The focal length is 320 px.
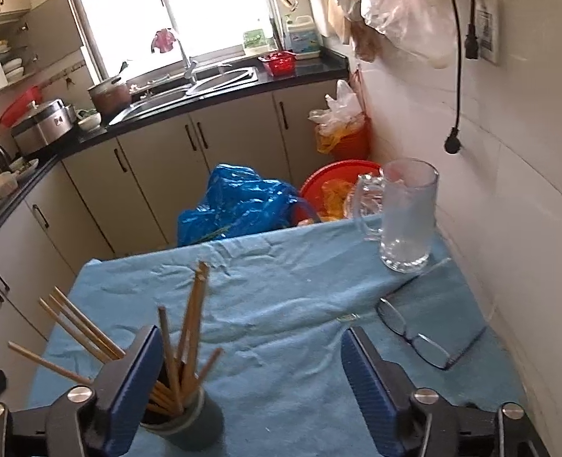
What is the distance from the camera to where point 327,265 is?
499mm

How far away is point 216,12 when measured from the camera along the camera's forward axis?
151.6cm

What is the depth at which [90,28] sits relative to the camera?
4.653 ft

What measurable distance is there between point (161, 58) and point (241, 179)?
1304 millimetres

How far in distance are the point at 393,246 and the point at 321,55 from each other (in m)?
1.409

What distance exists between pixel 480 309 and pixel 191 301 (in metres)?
0.384

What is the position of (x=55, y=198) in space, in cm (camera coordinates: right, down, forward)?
(-105.8, -15.9, 124.1)

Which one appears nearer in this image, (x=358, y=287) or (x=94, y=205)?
(x=358, y=287)

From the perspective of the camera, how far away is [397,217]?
42.1 centimetres

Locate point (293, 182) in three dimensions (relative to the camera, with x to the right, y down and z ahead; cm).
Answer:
(5.9, -22.2, 154.2)

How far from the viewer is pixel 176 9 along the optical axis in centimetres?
146.7

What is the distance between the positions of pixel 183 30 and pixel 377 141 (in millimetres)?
1305

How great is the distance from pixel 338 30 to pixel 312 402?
0.964 metres

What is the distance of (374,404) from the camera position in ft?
0.284

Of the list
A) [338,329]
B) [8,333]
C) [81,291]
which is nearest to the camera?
[338,329]

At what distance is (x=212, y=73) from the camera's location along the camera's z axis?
1.603 metres

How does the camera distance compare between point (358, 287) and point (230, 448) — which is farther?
point (358, 287)

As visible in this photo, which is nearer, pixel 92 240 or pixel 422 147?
pixel 422 147

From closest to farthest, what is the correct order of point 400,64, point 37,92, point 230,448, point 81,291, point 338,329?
1. point 230,448
2. point 338,329
3. point 81,291
4. point 400,64
5. point 37,92

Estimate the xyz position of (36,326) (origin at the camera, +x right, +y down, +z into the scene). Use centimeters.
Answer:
(-97.2, 38.6, 96.5)

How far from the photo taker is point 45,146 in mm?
1238

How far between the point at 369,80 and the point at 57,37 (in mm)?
1771

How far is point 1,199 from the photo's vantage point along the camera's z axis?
99.4 cm
